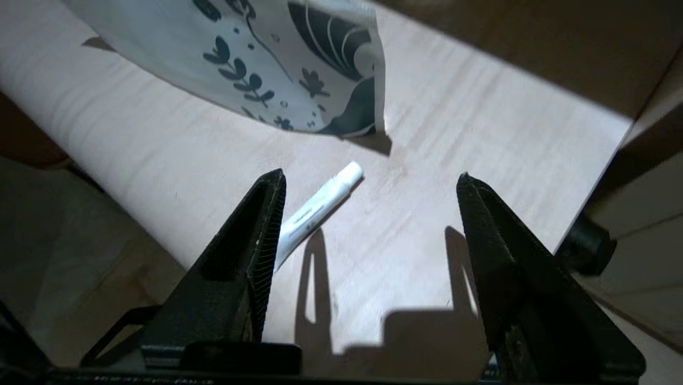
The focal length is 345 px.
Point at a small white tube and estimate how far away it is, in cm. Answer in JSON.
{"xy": [315, 211], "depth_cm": 17.6}
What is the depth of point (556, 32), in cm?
21.0
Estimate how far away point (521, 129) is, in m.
0.189
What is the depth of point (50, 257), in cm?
108.7
